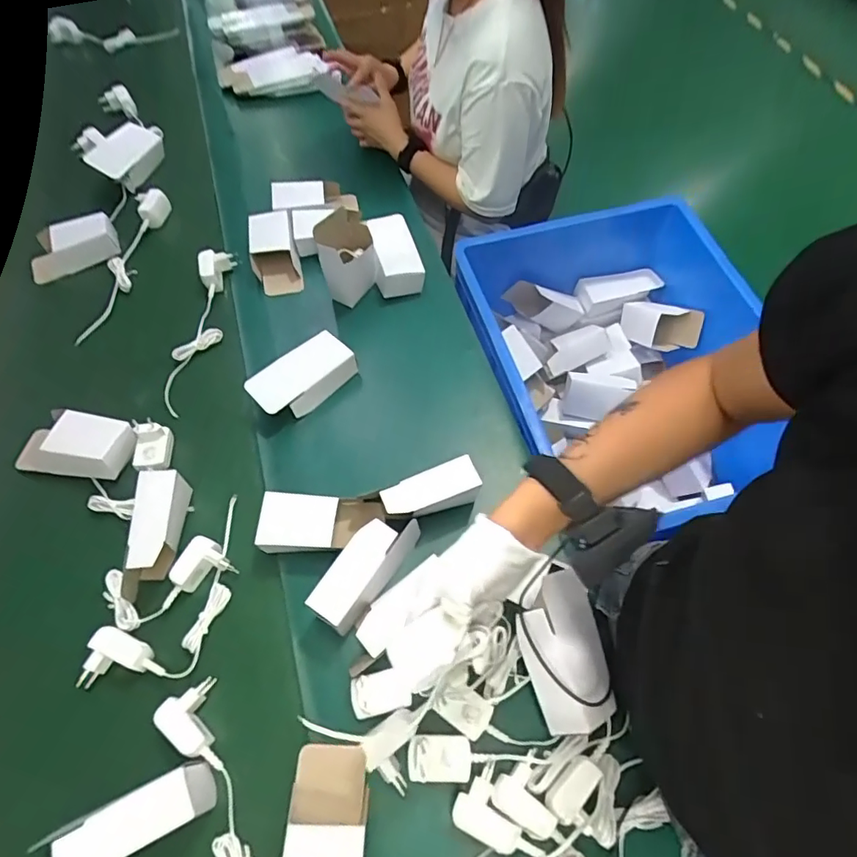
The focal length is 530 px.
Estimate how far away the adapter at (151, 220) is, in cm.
87.0
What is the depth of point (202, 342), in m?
0.782
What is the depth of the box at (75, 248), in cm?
88.0
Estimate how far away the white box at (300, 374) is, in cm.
73.3
